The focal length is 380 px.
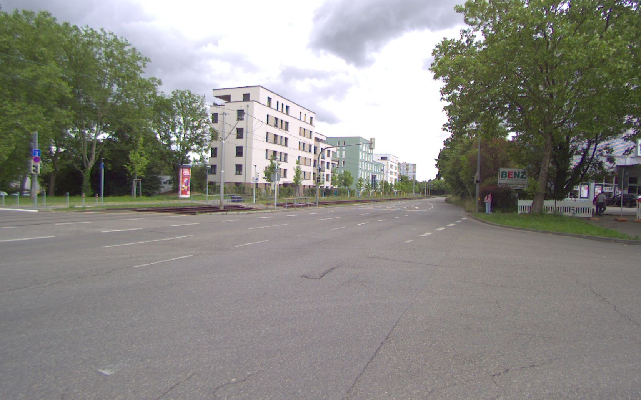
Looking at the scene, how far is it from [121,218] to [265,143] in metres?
49.7

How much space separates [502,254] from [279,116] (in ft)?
209

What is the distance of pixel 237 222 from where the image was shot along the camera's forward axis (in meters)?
16.0

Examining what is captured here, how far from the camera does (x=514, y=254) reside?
9.15m

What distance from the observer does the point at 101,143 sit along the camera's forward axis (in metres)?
51.9

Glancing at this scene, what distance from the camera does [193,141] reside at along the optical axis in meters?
56.2

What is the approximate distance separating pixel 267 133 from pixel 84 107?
91.0 ft

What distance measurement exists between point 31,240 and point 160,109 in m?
48.5

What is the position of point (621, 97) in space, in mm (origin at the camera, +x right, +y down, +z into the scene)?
(17589, -5815, 22907)

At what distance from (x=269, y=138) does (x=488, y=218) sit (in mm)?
50170

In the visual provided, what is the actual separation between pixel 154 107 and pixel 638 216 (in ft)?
168

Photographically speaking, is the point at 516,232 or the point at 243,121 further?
the point at 243,121

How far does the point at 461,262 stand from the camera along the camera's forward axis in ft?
26.5

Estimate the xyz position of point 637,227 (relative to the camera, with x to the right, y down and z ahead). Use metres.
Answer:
(14.02, 1.18, 17.41)

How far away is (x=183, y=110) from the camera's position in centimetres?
5352

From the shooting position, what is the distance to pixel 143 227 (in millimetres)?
12765

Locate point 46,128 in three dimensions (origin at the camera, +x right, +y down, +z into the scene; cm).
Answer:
(-2491, -623, 3337)

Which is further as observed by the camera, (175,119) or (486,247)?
(175,119)

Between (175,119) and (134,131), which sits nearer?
(134,131)

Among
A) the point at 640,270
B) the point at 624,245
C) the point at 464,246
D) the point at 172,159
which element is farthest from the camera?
the point at 172,159

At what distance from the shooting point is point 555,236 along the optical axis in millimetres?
13883

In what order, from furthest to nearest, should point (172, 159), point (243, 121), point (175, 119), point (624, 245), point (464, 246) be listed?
point (243, 121) > point (175, 119) > point (172, 159) > point (624, 245) > point (464, 246)

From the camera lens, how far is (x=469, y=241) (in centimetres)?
1134
